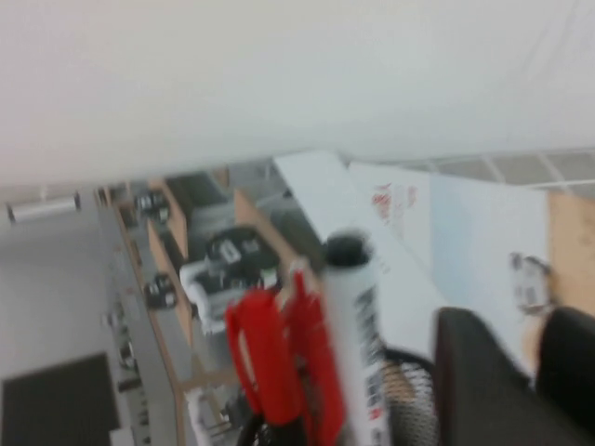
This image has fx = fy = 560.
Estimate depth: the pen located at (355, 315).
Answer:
0.172 m
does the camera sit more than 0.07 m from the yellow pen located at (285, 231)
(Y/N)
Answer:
I can't answer that: there isn't a yellow pen in the photo.
